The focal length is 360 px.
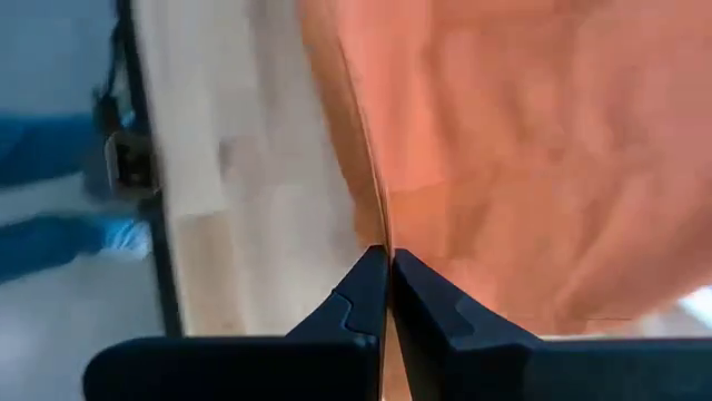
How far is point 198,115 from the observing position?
301mm

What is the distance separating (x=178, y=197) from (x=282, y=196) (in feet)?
0.294

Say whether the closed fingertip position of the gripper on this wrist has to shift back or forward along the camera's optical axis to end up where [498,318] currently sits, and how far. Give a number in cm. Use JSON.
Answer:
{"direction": "back", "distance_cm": 4.4}

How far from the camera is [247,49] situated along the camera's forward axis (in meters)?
0.298

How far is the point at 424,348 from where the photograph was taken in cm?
7.1

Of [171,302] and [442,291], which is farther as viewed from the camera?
[171,302]

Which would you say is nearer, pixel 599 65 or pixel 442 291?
pixel 442 291

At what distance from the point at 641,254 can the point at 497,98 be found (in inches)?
6.03

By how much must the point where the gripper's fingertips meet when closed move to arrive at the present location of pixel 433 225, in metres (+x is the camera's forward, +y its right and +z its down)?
(0.165, 0.048, -0.001)

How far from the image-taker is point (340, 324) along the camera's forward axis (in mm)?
62

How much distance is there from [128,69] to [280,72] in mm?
137

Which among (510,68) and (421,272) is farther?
(510,68)

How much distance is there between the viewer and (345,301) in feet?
0.232

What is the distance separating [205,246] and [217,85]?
0.135 metres

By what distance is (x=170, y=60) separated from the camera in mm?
305

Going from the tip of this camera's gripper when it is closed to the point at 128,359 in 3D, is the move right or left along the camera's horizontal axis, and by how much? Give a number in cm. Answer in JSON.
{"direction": "left", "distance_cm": 3.3}

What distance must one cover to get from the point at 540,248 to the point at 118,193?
30.9 cm

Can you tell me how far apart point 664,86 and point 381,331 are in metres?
0.308

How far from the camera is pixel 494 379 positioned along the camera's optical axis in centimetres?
4.3

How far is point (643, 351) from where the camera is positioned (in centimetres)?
3.5

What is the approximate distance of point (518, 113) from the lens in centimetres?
27.5

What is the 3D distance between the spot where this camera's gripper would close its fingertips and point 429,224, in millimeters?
171

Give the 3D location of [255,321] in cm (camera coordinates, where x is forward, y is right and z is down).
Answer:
(29.0, -8.2, 9.6)

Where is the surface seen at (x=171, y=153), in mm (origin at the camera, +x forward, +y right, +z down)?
(302, -156, -41)

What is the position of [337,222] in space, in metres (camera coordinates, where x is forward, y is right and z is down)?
(0.286, -0.015, 0.016)
